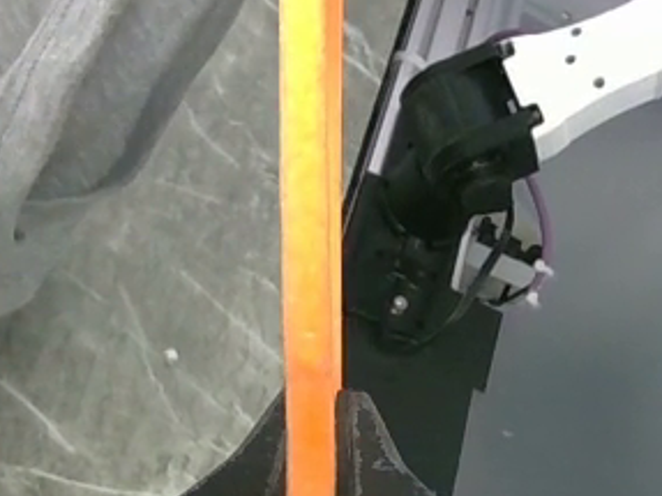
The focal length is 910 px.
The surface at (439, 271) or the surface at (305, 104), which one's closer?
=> the surface at (305, 104)
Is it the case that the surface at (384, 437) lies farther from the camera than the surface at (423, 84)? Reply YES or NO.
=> NO
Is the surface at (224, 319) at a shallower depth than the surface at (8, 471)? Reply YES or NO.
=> NO
